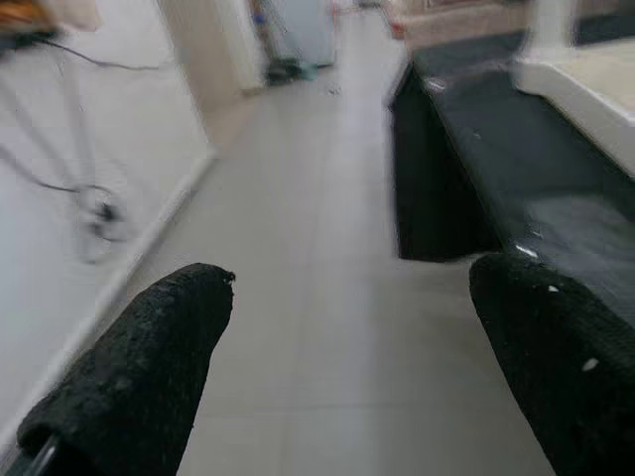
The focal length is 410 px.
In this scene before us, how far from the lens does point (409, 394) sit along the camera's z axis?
3.066ft

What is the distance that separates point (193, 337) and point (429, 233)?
827 millimetres

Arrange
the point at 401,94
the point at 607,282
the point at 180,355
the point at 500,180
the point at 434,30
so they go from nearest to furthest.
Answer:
the point at 180,355 → the point at 607,282 → the point at 500,180 → the point at 401,94 → the point at 434,30

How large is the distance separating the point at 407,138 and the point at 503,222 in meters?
0.537

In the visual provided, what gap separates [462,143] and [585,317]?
383mm

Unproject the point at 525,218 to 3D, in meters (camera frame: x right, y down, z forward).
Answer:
(0.150, -0.015, 0.296)

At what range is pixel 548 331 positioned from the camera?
0.072m

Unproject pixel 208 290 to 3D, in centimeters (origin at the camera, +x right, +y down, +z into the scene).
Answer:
(-2.5, 1.1, 8.9)

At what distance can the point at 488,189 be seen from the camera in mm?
338

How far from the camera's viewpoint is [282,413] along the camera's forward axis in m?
0.962

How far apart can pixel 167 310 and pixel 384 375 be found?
3.247 feet

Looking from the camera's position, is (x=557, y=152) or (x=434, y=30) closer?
(x=557, y=152)

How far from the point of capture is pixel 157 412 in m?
0.063

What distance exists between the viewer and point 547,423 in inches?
2.85

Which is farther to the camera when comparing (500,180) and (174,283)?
(500,180)

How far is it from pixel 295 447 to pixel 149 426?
3.066 ft

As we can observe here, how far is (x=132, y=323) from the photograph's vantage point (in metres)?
0.068

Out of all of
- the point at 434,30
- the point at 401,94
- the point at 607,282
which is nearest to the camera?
the point at 607,282

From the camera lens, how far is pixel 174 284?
0.270 ft

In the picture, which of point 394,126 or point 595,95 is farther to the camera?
point 394,126

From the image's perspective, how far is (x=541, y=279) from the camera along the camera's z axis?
0.079 metres

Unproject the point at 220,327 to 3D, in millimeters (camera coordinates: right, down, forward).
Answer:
(-24, 21, 97)
